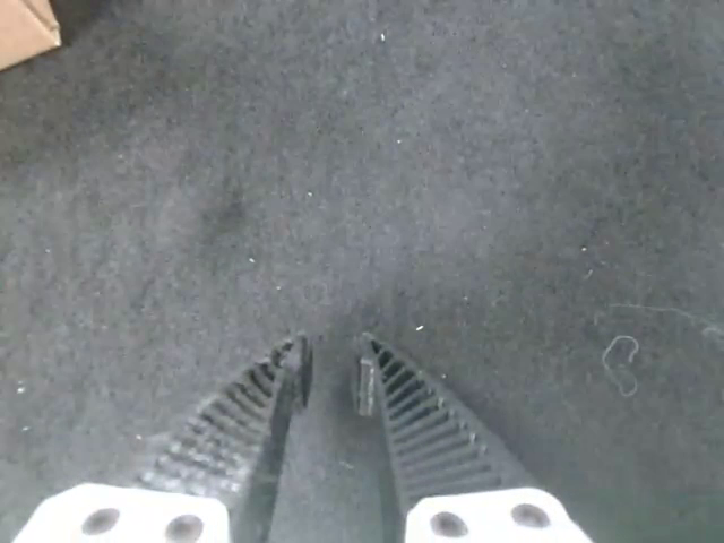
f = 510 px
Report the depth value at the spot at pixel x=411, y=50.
15.0cm
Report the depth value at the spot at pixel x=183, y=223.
14.8cm
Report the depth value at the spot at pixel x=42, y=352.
14.6cm
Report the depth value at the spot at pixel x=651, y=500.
13.8cm
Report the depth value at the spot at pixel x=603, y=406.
14.0cm
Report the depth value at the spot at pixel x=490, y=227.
14.5cm
